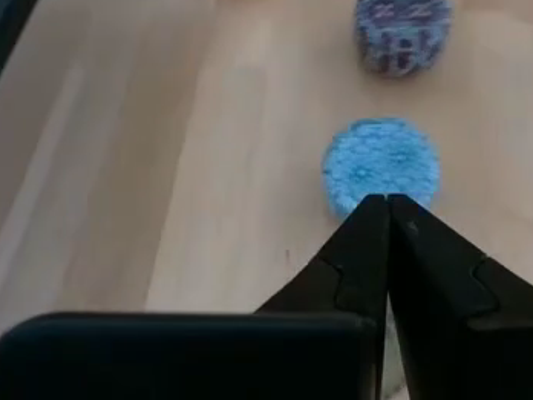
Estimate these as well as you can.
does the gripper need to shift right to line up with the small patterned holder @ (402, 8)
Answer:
Yes
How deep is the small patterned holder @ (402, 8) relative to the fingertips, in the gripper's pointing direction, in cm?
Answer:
Still 22.9 centimetres.
